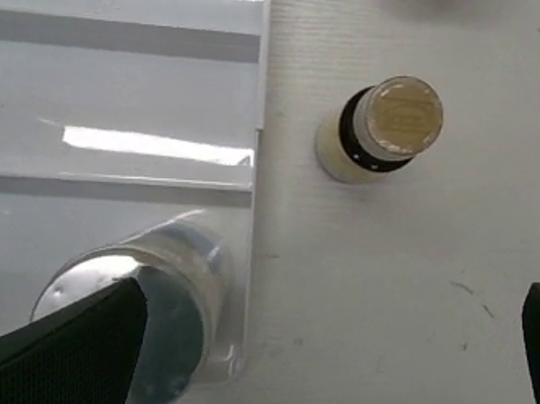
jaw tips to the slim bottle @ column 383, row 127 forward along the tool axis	8.5 cm
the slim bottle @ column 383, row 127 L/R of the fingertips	right
